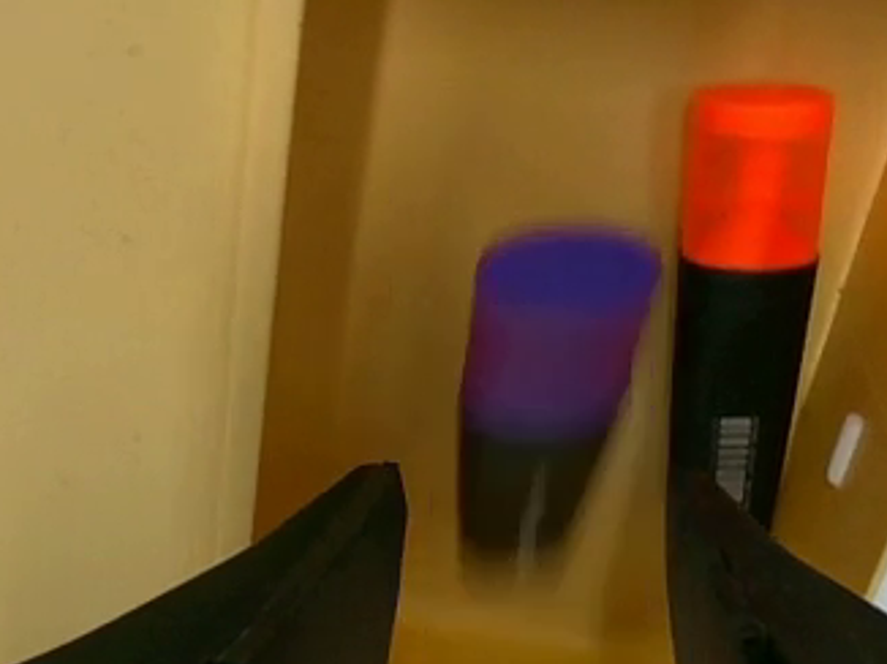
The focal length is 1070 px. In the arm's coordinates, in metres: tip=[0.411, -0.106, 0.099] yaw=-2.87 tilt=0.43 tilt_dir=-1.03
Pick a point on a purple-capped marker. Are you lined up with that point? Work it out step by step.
Purple-capped marker: at (559, 292)
Spot straight below the gripper: (581, 296)
Error right in the picture ≈ -0.005 m
Error up in the picture ≈ 0.000 m
Picture right, in the arm's axes = (cos(yaw), sin(yaw)) = (cos(-2.87), sin(-2.87)) = (-0.963, -0.268)
Picture up, in the arm's axes = (-sin(yaw), cos(yaw)) = (0.268, -0.963)
Move = error right × picture right + error up × picture up = -0.005 × (-0.963, -0.268) + 0.000 × (0.268, -0.963) = (0.005, 0.001) m
Goal = tip + move = (0.411, -0.106) + (0.005, 0.001) = (0.416, -0.105) m
Length of the move = √(0.005² + 0.001²) = 0.005 m
Lined up (within 0.02 m)? 0.005 < 0.02, so yes
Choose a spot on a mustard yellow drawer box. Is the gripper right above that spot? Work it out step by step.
Mustard yellow drawer box: at (131, 102)
Spot straight below the gripper: (581, 296)
Error right in the picture ≈ -0.054 m
Error up in the picture ≈ 0.051 m
Picture right, in the arm's axes = (cos(yaw), sin(yaw)) = (cos(-2.87), sin(-2.87)) = (-0.963, -0.268)
Picture up, in the arm's axes = (-sin(yaw), cos(yaw)) = (0.268, -0.963)
Move = error right × picture right + error up × picture up = -0.054 × (-0.963, -0.268) + 0.051 × (0.268, -0.963) = (0.066, -0.035) m
Goal = tip + move = (0.411, -0.106) + (0.066, -0.035) = (0.477, -0.141) m
Length of the move = √(0.066² + (-0.035)²) = 0.075 m
Lined up (within 0.02 m)? 0.075 ≥ 0.02, so no
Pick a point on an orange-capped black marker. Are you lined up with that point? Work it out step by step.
Orange-capped black marker: at (760, 137)
Spot straight below the gripper: (581, 296)
Error right in the picture ≈ 0.032 m
Error up in the picture ≈ 0.035 m
Picture right, in the arm's axes = (cos(yaw), sin(yaw)) = (cos(-2.87), sin(-2.87)) = (-0.963, -0.268)
Picture up, in the arm's axes = (-sin(yaw), cos(yaw)) = (0.268, -0.963)
Move = error right × picture right + error up × picture up = 0.032 × (-0.963, -0.268) + 0.035 × (0.268, -0.963) = (-0.021, -0.042) m
Goal = tip + move = (0.411, -0.106) + (-0.021, -0.042) = (0.390, -0.148) m
Length of the move = √((-0.021)² + (-0.042)²) = 0.047 m
Lined up (within 0.02 m)? 0.047 ≥ 0.02, so no
